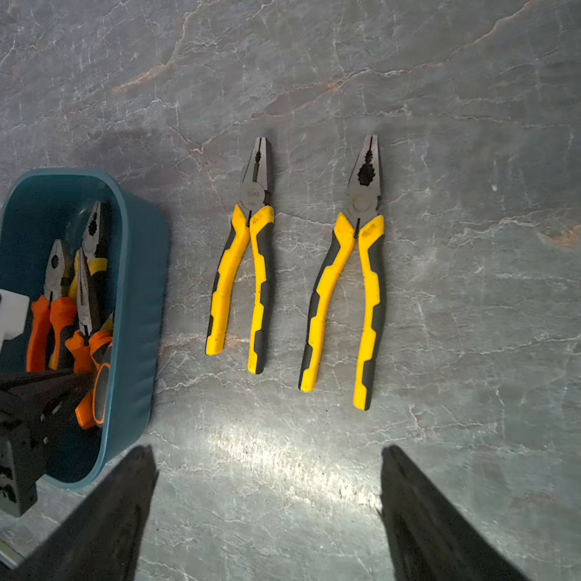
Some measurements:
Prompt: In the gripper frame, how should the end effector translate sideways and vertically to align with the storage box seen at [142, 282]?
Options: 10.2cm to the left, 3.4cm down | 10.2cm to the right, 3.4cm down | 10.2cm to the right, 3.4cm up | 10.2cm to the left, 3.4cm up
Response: 10.2cm to the left, 3.4cm down

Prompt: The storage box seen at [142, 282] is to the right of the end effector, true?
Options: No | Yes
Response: No

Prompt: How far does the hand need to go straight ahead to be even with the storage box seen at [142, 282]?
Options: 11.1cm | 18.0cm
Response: 18.0cm

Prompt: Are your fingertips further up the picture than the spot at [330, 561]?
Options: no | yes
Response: yes

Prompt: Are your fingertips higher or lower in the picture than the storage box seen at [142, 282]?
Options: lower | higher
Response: lower

